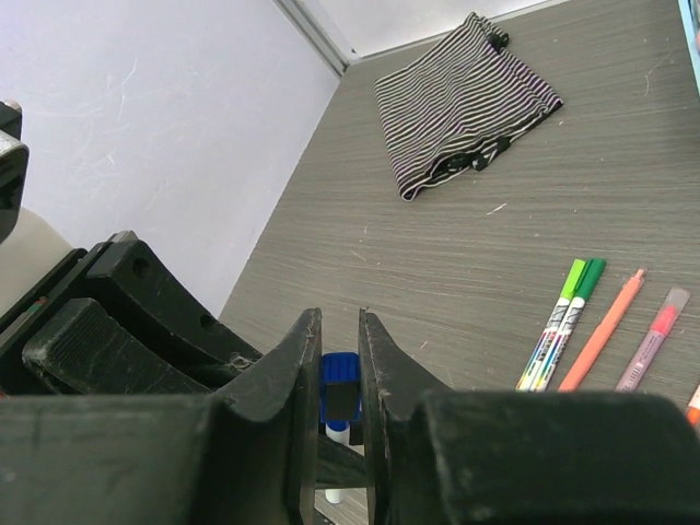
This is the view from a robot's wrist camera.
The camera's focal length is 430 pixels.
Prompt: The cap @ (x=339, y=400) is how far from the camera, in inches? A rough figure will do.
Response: 5

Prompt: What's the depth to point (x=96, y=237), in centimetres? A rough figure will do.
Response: 64

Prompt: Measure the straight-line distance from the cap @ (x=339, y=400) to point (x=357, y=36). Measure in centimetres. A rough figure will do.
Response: 85

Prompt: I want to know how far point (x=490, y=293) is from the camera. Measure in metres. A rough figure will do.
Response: 0.44

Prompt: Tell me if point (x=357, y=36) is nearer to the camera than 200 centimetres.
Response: yes

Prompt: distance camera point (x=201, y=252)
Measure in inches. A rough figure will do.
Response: 30

